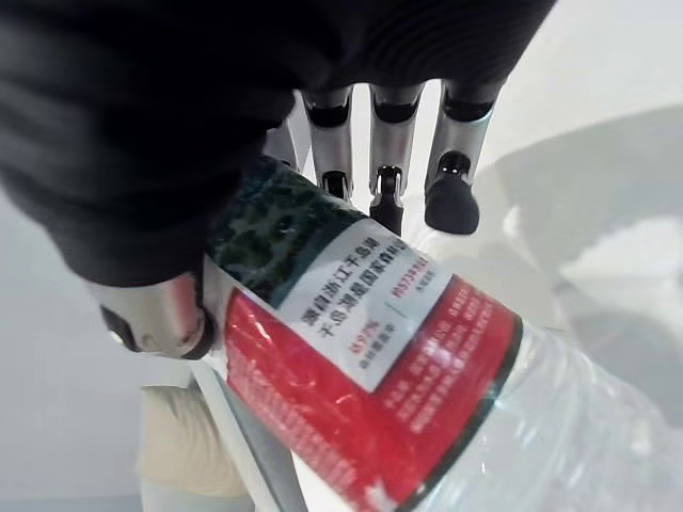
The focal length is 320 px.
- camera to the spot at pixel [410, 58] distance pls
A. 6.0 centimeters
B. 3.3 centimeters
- A.
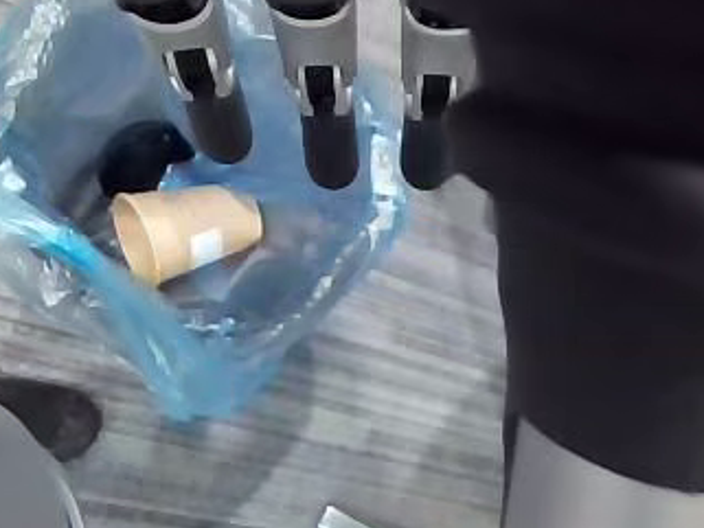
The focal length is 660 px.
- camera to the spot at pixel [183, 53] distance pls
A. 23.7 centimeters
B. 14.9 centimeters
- B.
